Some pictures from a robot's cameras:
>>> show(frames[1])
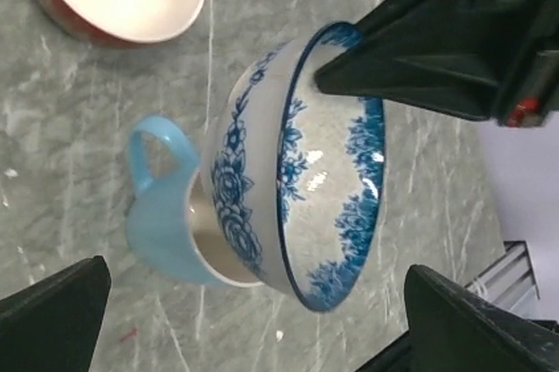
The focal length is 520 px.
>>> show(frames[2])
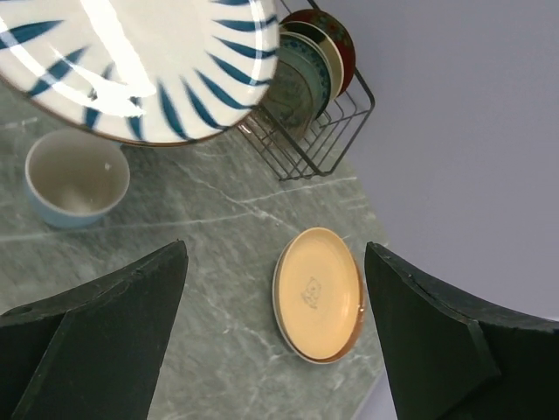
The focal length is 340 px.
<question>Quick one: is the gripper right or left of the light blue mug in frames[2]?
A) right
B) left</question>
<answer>A</answer>
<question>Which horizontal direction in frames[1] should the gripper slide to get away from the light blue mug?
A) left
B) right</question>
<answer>B</answer>
